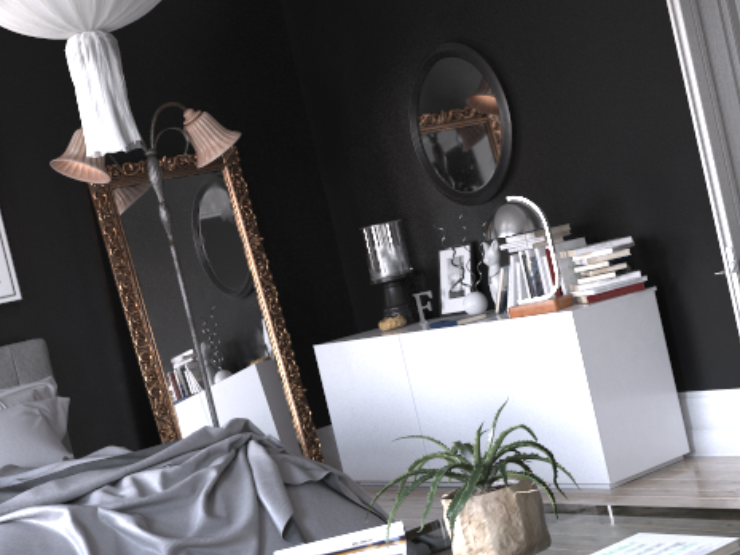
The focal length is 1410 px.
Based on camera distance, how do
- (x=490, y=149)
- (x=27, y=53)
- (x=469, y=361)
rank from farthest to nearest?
1. (x=27, y=53)
2. (x=490, y=149)
3. (x=469, y=361)

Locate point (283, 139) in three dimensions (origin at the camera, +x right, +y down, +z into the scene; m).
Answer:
(-0.55, -0.89, 9.23)

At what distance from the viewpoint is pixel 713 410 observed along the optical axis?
679cm

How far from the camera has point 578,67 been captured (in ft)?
23.4

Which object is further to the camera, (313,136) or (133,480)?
(313,136)

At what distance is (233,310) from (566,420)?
275 cm

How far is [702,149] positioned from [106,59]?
7.04ft

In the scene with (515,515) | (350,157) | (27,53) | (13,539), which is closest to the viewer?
(515,515)

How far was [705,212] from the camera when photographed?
660cm

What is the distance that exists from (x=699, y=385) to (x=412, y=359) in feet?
5.38

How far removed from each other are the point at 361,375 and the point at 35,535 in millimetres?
3005

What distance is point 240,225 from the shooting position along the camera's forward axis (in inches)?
351

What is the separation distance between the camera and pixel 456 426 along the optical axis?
7.51 meters

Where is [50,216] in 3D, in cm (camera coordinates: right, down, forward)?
(-181, -35, 836)

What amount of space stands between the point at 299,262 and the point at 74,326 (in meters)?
1.53

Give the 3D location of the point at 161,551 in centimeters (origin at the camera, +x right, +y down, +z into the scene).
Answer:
(-78, 103, 546)

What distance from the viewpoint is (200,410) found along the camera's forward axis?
8547mm

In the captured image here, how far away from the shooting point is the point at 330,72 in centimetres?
901

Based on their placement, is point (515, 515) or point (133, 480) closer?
point (515, 515)

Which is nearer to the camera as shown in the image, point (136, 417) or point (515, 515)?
point (515, 515)

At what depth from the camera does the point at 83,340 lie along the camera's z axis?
839 cm

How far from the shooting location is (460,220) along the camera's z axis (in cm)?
778

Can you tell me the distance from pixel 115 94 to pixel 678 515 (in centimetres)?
228
